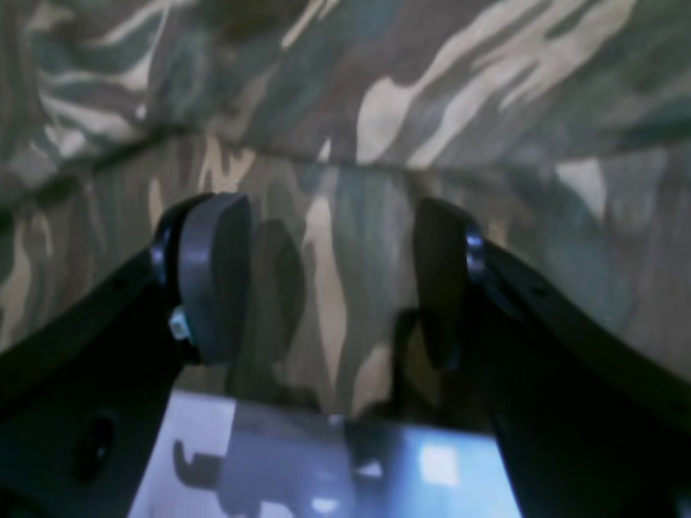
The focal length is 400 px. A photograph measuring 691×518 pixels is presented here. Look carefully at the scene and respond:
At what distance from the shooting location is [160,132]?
12.9 cm

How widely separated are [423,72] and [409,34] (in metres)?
0.013

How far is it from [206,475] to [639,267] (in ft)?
0.444

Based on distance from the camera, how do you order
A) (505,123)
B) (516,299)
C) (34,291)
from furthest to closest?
1. (34,291)
2. (505,123)
3. (516,299)

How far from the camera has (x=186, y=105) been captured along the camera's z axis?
0.426 ft

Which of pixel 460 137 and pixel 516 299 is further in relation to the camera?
pixel 460 137

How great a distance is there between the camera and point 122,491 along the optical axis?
0.072 m

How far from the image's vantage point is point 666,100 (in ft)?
0.312

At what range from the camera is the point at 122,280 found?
0.247 ft

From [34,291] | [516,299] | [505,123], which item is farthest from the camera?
[34,291]

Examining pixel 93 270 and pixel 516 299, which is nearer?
pixel 516 299

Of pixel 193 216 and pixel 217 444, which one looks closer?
pixel 193 216

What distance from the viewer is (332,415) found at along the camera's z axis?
0.367ft

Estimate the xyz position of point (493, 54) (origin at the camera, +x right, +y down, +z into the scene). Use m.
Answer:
(0.039, -0.055, 0.107)

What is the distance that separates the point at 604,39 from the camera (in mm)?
100

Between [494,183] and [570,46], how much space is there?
3.9 centimetres

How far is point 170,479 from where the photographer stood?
134 mm

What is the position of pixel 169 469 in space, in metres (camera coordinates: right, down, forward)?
(-0.060, 0.072, 0.132)

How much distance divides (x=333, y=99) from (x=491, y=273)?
0.232ft

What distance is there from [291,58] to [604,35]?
8.4cm

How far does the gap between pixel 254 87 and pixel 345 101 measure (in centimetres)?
3.1

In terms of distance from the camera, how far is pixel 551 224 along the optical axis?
0.316 ft

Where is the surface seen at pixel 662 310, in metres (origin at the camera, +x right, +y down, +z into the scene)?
(0.071, 0.012, 0.091)
